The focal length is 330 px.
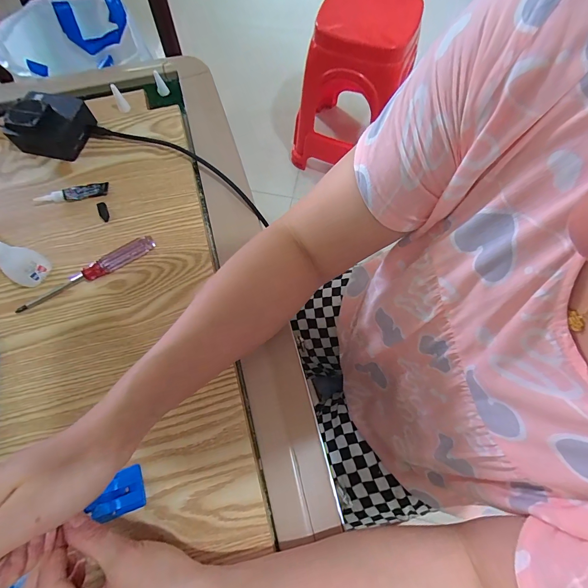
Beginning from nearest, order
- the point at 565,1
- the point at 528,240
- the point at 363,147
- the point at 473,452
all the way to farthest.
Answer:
the point at 565,1 < the point at 528,240 < the point at 363,147 < the point at 473,452

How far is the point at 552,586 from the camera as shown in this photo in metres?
0.197

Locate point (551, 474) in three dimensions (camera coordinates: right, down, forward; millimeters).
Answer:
(170, 119, 217)

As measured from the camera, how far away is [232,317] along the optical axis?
27.0 centimetres

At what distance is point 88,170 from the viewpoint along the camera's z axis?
1.352 ft

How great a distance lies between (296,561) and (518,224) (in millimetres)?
282

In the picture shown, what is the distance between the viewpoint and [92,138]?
425 millimetres

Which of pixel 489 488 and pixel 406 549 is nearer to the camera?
pixel 406 549

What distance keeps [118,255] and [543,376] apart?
39.5 centimetres

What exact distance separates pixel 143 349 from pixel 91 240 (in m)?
0.150

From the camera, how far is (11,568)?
174 mm

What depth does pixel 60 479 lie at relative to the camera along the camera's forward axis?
0.582 ft

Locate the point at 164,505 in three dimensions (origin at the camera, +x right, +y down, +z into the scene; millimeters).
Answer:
(-113, 184, 286)

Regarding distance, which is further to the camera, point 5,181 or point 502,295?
point 5,181

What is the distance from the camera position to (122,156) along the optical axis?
42.3 cm

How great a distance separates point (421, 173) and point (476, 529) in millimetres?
282

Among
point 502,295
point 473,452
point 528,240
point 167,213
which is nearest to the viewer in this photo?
point 528,240

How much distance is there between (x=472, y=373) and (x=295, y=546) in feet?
0.668

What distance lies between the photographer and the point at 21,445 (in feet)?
0.997

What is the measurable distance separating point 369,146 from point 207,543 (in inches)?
13.63

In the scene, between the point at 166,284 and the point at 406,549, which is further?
the point at 166,284

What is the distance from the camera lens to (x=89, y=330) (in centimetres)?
34.1

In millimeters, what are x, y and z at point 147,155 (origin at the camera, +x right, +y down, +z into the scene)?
(-187, -178, 421)
